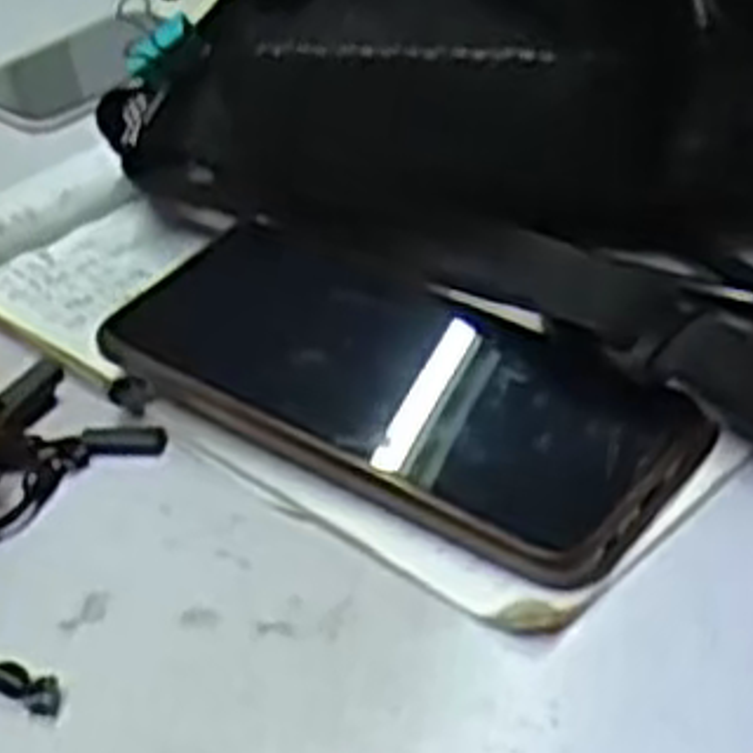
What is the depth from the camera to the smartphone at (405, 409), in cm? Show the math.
Edges: (173, 269), (657, 513)
True span parallel to the image plane ~ 15.0 cm
Span in pixels = sqrt((657 - 173)**2 + (513 - 269)**2) = 542 px
Focal length ~ 1530 px
Distance from the camera = focal length * true span / span in pixels = 1530 * 15.0 / 542 = 42.3 cm
